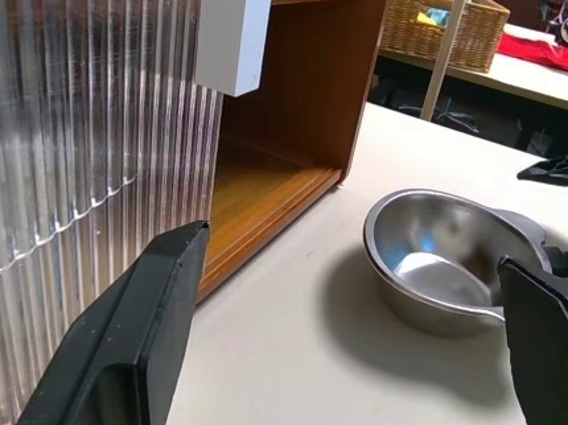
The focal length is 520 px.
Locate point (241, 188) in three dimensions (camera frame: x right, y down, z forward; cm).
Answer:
(-3.3, -1.9, 41.3)

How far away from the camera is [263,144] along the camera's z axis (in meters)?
0.476

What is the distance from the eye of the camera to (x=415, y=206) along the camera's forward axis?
384 millimetres

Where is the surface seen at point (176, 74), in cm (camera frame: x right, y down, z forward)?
(-4.2, -5.5, 21.0)

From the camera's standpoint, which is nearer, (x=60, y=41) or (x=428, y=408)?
(x=60, y=41)

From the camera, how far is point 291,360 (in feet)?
0.944

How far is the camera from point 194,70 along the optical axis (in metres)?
0.218

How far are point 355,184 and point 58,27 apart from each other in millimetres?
361

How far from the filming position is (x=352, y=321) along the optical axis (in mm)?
322

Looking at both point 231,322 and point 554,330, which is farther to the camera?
point 231,322

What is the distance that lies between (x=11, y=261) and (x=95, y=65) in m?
0.068

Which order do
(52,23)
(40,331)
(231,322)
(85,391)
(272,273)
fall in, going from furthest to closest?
(272,273) → (231,322) → (40,331) → (52,23) → (85,391)

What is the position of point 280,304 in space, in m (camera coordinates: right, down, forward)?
(-0.002, 0.057, 0.327)

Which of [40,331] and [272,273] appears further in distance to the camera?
[272,273]

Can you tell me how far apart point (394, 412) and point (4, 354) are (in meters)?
0.181

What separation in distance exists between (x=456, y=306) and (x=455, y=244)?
10.5 cm

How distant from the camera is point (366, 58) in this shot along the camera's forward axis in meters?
0.408

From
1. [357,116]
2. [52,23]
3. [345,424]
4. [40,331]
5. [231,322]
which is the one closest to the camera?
[52,23]

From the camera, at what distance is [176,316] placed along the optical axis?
8.6 cm

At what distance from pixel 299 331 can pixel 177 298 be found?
9.06 inches

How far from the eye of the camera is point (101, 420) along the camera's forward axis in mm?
70

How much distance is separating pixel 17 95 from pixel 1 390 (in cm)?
10.3

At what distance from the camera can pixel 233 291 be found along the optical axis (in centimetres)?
33.1
